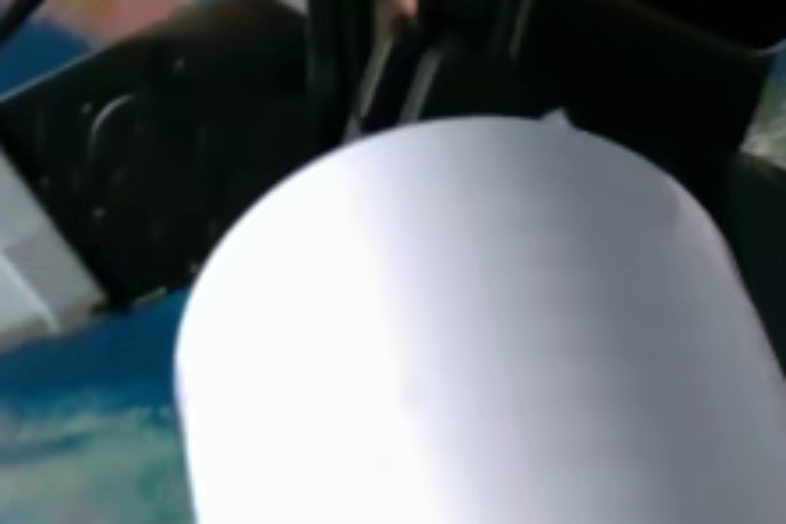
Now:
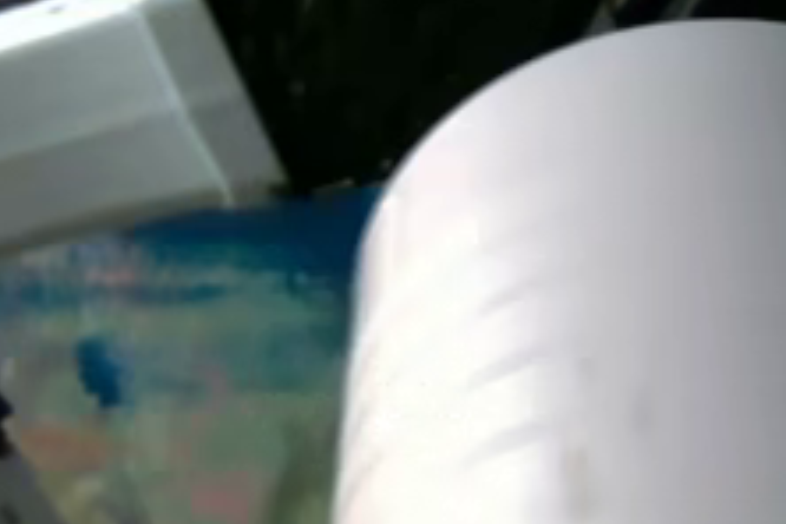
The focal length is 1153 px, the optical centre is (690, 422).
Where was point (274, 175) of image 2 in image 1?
[92, 295]
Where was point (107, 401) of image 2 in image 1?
out of view
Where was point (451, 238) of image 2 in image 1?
moved
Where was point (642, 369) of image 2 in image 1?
moved
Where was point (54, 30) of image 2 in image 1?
out of view
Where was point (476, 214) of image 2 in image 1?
moved
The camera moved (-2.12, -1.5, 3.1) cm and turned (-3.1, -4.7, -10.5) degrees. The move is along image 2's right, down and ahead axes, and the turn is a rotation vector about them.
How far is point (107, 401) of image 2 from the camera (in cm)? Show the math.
Match in image 1: out of view, so can't triangulate
Depth ≈ 97.8 cm
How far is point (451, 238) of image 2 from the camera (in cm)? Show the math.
Match in image 1: it moved, so can't triangulate
Depth ≈ 9.0 cm
